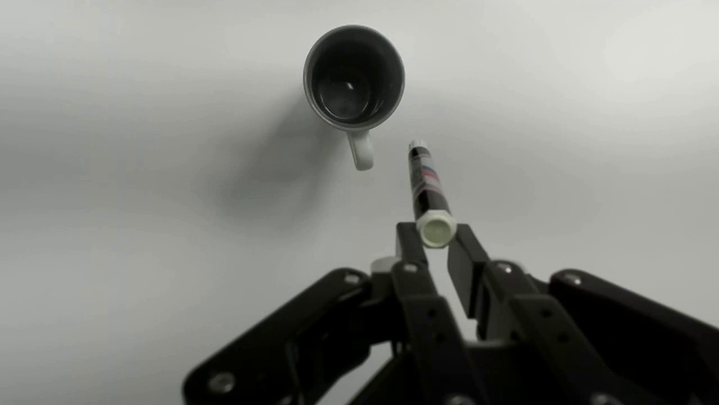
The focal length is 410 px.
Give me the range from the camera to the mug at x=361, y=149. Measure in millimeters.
375 mm
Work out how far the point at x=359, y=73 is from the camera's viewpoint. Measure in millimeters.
449 mm
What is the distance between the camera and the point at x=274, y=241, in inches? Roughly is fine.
19 in
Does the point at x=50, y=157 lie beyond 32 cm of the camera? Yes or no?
yes
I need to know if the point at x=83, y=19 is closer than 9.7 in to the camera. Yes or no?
no
